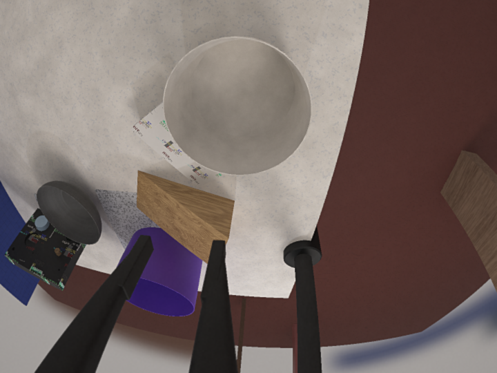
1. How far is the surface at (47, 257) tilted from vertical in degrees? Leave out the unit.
0
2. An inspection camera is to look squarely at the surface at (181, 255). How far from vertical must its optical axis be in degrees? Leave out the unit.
88
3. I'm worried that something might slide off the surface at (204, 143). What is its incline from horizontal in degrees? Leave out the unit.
85
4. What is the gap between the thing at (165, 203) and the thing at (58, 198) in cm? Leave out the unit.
9.1
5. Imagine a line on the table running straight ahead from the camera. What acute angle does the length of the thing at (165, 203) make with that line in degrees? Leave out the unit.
75
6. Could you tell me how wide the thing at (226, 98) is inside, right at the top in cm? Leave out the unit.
16.2
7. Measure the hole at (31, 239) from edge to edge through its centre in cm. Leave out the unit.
5.0
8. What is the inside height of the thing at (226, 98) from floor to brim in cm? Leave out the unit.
9.0
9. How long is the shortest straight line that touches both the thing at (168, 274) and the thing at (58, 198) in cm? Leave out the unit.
6.6
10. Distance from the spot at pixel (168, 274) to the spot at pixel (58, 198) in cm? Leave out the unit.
34.8
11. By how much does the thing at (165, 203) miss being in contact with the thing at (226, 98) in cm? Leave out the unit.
12.0
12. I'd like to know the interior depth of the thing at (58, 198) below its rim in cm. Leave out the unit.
5.5
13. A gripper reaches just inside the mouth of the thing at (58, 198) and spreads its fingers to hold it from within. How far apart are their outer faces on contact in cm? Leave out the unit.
18.5
